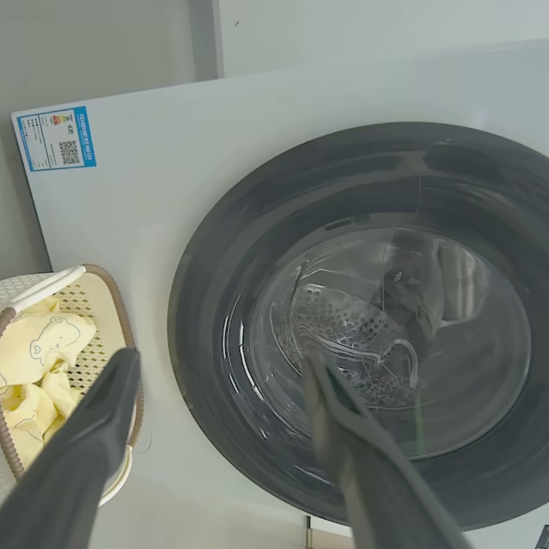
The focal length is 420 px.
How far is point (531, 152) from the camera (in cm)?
34.3
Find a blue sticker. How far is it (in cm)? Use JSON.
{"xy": [58, 147], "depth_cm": 50.6}
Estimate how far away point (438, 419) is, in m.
0.49
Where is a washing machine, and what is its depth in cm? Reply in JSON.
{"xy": [474, 213], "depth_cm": 38.0}
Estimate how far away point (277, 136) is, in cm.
41.8
